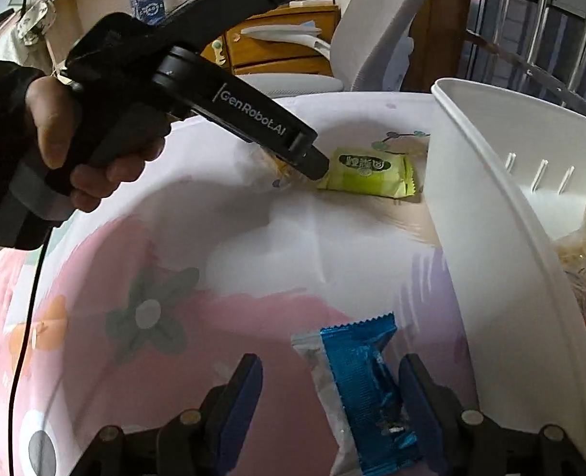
Of the spot at pixel [347, 203] and the blue foil packet at [361, 399], the shallower in depth is the blue foil packet at [361, 399].
Of the white bin at [488, 250] and the spot at pixel [329, 235], the more remote from the camera is the spot at pixel [329, 235].
A straight line from the blue foil packet at [361, 399] to the white bin at [488, 250] would be 9.3 centimetres long.
The range from the camera to the spot at pixel [252, 227] is 21.3 centimetres.
From the viewpoint of this photo, the spot at pixel [398, 318] is 15.4 centimetres away.
The spot at pixel [183, 238] sits 21.7 centimetres from the camera.
Between the spot at pixel [279, 168] and the spot at pixel [400, 431], the object deeper in the scene is the spot at pixel [279, 168].
